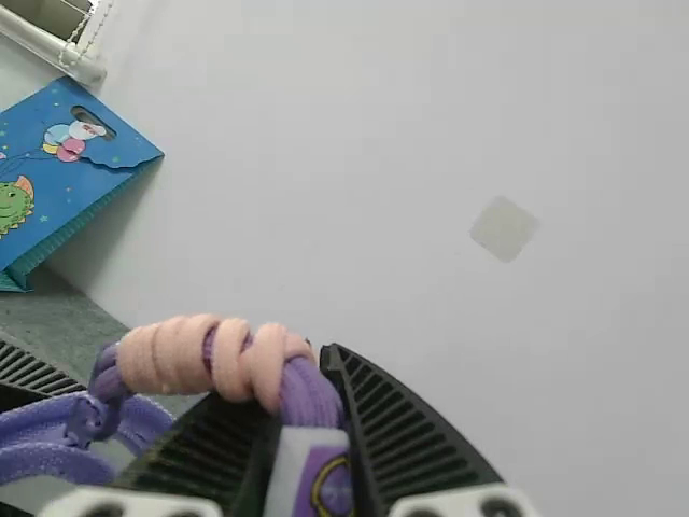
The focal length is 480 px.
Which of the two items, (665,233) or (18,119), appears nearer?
(665,233)

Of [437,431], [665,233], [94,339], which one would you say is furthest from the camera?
[94,339]

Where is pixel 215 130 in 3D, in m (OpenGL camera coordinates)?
(-0.179, 0.166, -0.629)

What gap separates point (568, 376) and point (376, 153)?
12.97 inches

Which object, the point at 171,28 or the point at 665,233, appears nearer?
the point at 665,233

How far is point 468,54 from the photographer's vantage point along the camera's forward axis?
551 millimetres

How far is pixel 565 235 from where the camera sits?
529 millimetres

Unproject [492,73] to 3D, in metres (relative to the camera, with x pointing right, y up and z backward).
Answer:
(0.154, 0.207, -0.545)

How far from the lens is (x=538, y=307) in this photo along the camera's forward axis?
0.534 m

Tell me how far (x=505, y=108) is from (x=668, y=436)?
38.8cm

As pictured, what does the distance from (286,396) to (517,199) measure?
19.44 inches

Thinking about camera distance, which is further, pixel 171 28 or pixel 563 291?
pixel 171 28

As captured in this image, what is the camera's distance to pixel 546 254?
533mm

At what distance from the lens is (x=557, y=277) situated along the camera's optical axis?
1.741 ft

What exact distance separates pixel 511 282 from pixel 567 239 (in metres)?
0.075

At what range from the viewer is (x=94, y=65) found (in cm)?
65.7

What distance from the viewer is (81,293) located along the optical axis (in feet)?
2.183

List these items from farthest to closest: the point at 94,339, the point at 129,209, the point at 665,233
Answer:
the point at 129,209, the point at 94,339, the point at 665,233

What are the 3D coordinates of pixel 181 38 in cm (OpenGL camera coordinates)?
(-22.8, 29.1, -64.2)

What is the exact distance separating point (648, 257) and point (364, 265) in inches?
11.99

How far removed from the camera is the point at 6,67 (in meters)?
0.720

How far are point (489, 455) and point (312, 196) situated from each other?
362mm

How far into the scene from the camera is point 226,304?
620mm
